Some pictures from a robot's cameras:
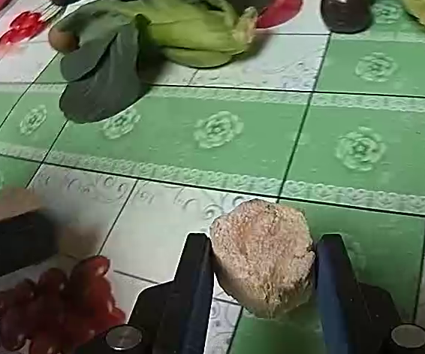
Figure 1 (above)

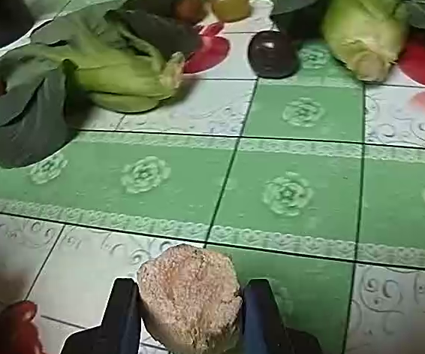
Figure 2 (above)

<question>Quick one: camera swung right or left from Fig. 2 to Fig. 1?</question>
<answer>Left.</answer>
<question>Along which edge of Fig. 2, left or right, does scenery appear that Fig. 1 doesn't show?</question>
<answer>Right.</answer>
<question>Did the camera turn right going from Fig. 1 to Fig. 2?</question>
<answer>Yes.</answer>
